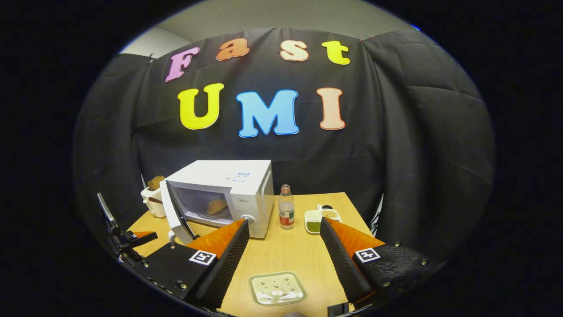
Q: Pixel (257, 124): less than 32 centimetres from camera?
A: Nope
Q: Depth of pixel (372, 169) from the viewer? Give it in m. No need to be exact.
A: About 0.84 metres.
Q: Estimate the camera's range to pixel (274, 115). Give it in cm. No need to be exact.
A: Its depth is about 78 centimetres.
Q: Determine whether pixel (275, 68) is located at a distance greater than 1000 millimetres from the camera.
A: Nope
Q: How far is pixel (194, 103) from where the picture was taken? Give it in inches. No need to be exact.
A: Roughly 28 inches.
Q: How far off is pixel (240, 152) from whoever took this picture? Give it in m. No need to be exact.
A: Somewhere near 0.81 metres.
